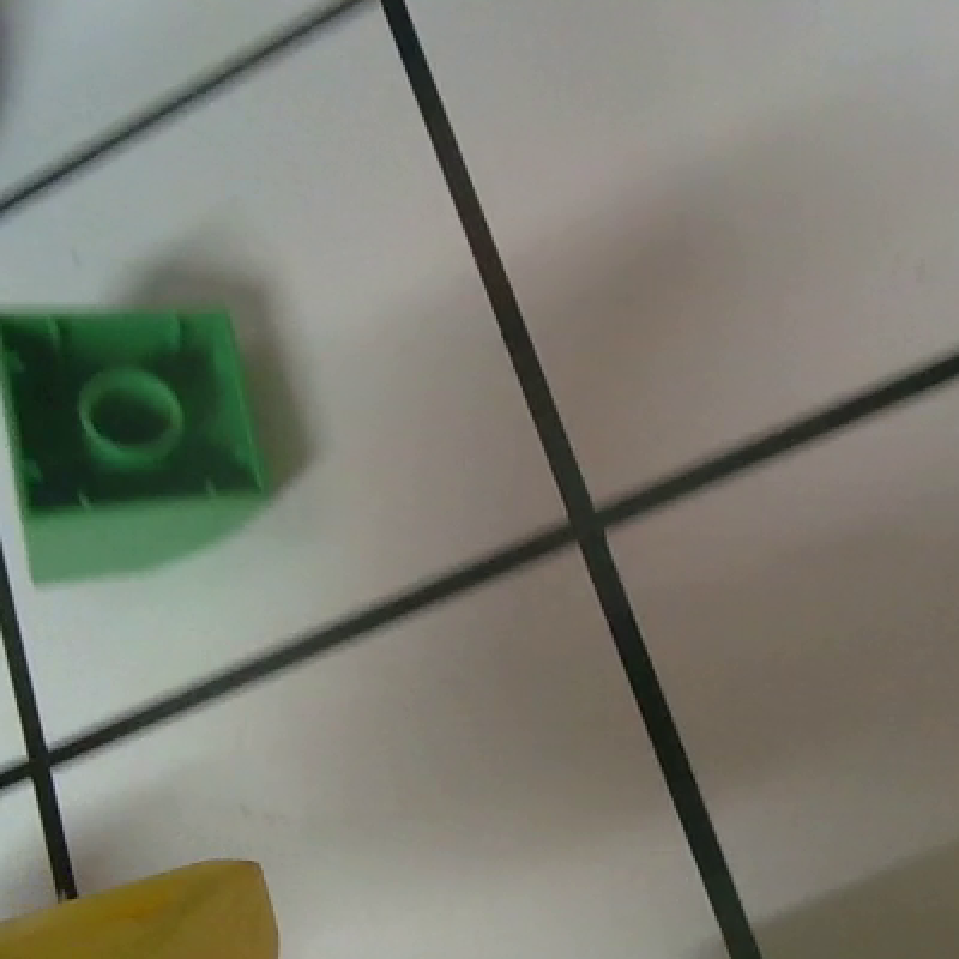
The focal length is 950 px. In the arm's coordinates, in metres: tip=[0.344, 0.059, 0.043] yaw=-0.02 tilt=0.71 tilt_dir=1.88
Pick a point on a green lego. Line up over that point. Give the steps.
Green lego: at (137, 461)
Spot straight below the gripper: (695, 862)
Error right in the image ≈ -0.073 m
Error up in the image ≈ 0.056 m
Image right, in the arm's axes = (cos(yaw), sin(yaw)) = (cos(-0.02), sin(-0.02)) = (1.000, -0.020)
Image up, in the arm's axes = (-sin(yaw), cos(yaw)) = (0.020, 1.000)
Move = error right × image right + error up × image up = -0.073 × (1.000, -0.020) + 0.056 × (0.020, 1.000) = (-0.072, 0.057) m
Target = tip + move = (0.344, 0.059) + (-0.072, 0.057) = (0.272, 0.116) m
Distance to move = √((-0.072)² + 0.057²) = 0.092 m
Lined up already (within 0.02 m)? 0.092 ≥ 0.02, so no
